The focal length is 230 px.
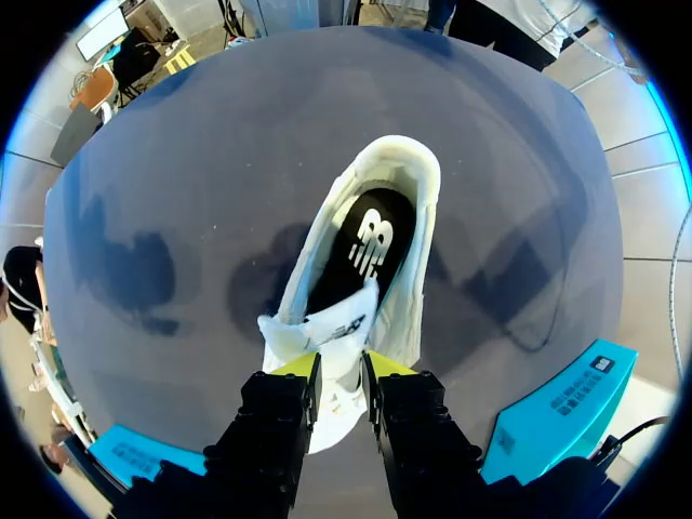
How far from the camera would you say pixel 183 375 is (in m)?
0.22

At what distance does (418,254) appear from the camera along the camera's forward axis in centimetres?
13.2

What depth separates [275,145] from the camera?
0.21 metres

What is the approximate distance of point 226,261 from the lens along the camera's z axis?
0.707 ft

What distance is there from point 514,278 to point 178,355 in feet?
1.42

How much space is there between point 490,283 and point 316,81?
1.056 feet

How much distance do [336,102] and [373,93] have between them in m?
0.05

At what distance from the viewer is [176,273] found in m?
0.21

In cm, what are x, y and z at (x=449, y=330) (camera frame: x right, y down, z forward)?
(11.7, 7.3, 22.7)

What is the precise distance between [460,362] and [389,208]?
0.20 metres

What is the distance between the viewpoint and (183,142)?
0.683 feet

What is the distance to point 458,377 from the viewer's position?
23.0 centimetres

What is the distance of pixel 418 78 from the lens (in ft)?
0.71

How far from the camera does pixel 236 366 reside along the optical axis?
0.22 m

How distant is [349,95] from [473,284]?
0.857 feet

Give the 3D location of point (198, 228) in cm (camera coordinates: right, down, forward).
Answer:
(-16.0, -4.0, 21.3)

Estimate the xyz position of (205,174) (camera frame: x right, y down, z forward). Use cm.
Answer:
(-15.7, -10.3, 21.2)

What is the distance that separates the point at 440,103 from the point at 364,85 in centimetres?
9.9
